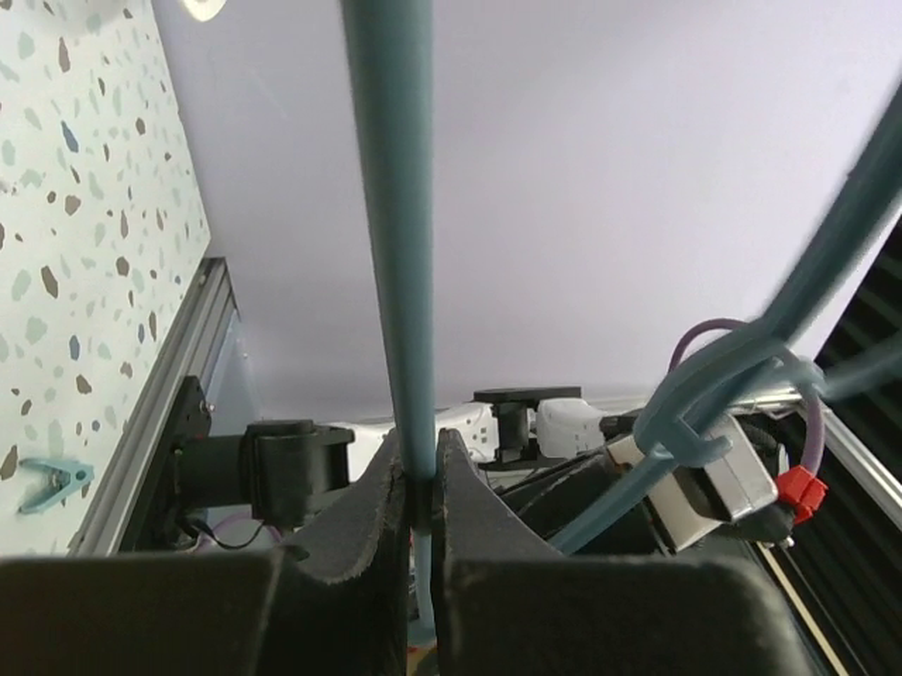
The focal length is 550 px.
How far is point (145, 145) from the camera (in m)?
0.478
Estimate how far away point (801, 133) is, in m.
0.674
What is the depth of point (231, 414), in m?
0.688
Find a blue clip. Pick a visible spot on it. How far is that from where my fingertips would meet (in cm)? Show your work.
Where the fingertips would meet: at (429, 433), depth ≈ 14.8 cm
Blue clip: at (71, 475), depth ≈ 32.7 cm
Ahead = object depth − fingertip depth = 32.7 − 14.8 = 17.9 cm
Right of the fingertips ≈ -22.6 cm
Down from the fingertips ≈ 5.6 cm
Straight-line distance = √(ahead² + right² + down²) = √(17.9² + (-22.6)² + 5.6²) = 29.4 cm
